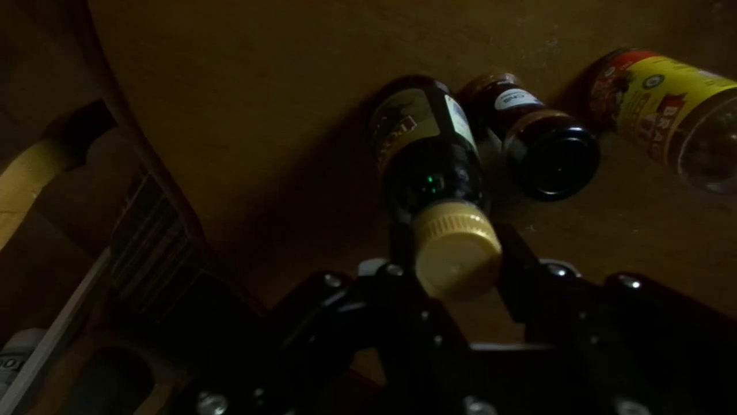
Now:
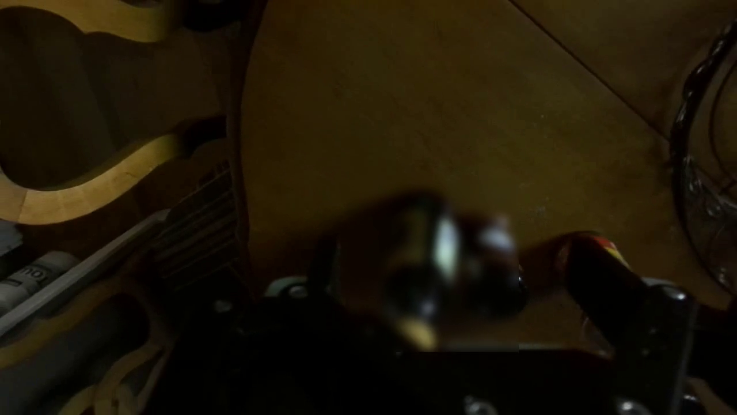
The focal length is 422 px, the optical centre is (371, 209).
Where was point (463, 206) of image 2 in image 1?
[452, 81]
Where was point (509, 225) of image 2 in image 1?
[519, 81]
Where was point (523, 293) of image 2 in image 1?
[592, 146]
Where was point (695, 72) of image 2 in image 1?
out of view
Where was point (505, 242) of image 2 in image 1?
[531, 97]
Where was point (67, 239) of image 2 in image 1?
[25, 314]
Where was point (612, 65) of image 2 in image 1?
out of view
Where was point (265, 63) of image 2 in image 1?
out of view
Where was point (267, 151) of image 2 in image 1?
[172, 108]
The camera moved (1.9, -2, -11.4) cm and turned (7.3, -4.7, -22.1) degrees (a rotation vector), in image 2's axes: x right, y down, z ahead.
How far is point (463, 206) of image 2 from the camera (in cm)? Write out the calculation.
In image 1: (452, 81)
Lens distortion: small
Without the rotation = (452, 81) rotated by (-7.3, 4.7, 22.1) degrees = (518, 180)
Disparity in x = 518 − 463 = 55 px
Pixels from centre = 518 − 371 = 147 px
Depth = (focal length × move right − pixels from centre × move ahead) ÷ disparity = (422 × 1.9 − 147 × (-11.4)) ÷ 55 = (801.8 − (-1675.8)) ÷ 55 = 2477.6 ÷ 55 = 45.0 cm
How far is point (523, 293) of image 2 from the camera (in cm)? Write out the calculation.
In image 1: (592, 146)
Lens distortion: small
Without the rotation = (592, 146) rotated by (-7.3, 4.7, 22.1) degrees = (636, 296)
Disparity in x = 636 − 523 = 113 px
Pixels from centre = 636 − 371 = 265 px
Depth = (focal length × move right − pixels from centre × move ahead) ÷ disparity = (422 × 1.9 − 265 × (-11.4)) ÷ 113 = (801.8 − (-3021)) ÷ 113 = 3822.8 ÷ 113 = 33.8 cm
